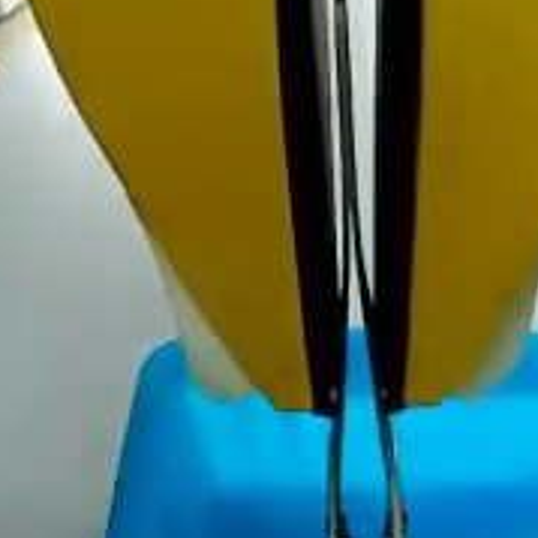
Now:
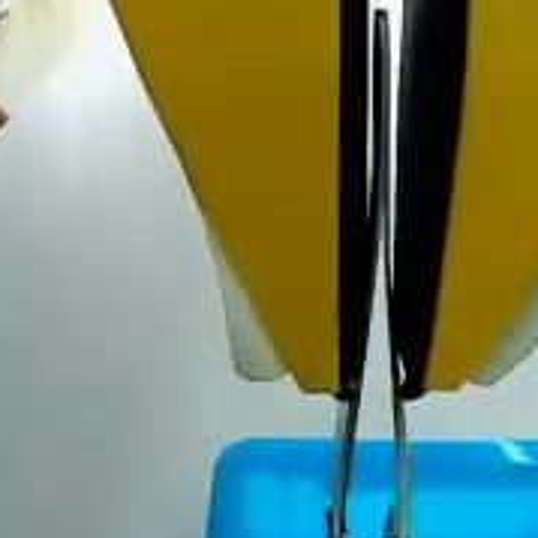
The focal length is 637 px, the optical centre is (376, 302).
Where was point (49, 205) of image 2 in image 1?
[40, 142]
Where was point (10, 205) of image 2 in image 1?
[0, 146]
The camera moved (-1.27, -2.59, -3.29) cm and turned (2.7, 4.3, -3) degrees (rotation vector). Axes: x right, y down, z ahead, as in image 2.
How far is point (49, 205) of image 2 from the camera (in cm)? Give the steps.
In image 1: (40, 142)
Lens distortion: too large to triangulate
Depth by eye ≈ 31.1 cm
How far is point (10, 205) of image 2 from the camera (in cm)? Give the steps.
In image 1: (0, 146)
Lens distortion: too large to triangulate
Depth by eye ≈ 30.7 cm
